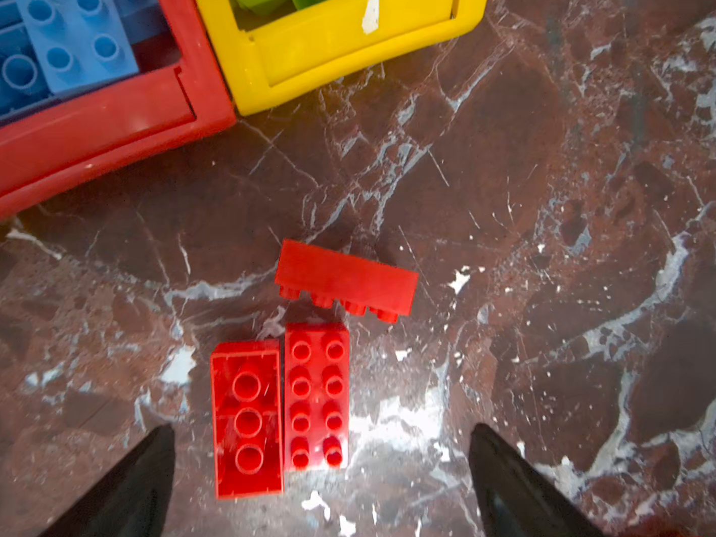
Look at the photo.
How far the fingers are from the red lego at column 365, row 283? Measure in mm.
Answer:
approx 72 millimetres
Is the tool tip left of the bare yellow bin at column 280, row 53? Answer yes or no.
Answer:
no
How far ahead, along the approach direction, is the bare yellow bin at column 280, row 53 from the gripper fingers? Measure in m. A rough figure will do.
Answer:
That'd be 0.09 metres.
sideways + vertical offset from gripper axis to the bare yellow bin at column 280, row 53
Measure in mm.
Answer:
It's 16 millimetres left and 92 millimetres up.
